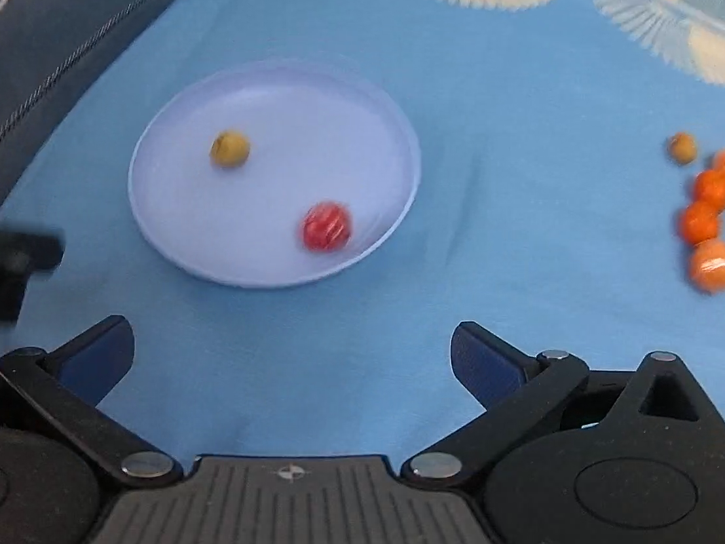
In the wrist camera image, does the red fruit seen at (x=328, y=222) need to be moved right or left to be at the blue cloth seen at (x=535, y=231)? -> Right
Is the red fruit seen at (x=328, y=222) narrower than 2 cm or not? -> Nope
